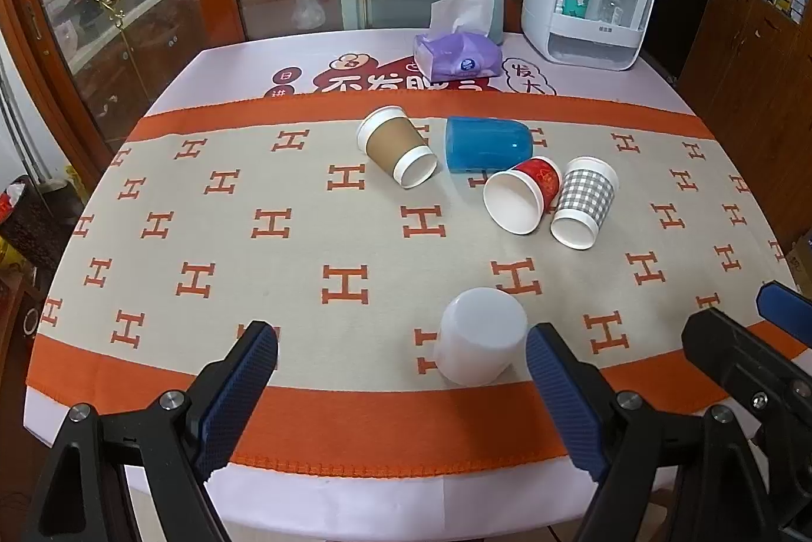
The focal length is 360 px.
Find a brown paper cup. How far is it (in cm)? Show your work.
Location: (388, 135)
Edges: (370, 114), (419, 183)
Size in pixels = sqrt((419 - 370)^2 + (183 - 114)^2) = 85 px
Physical size: about 10.6 cm
Distance = focal length * physical size / size in pixels = 360 * 10.6 / 85 = 44.9 cm
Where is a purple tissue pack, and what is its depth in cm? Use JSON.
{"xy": [459, 56], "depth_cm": 59.1}
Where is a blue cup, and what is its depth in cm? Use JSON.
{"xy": [476, 144], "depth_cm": 43.7}
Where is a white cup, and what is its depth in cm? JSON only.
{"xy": [482, 330], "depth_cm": 24.7}
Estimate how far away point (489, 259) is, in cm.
39.4
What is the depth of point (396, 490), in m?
0.250
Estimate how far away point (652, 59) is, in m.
2.543
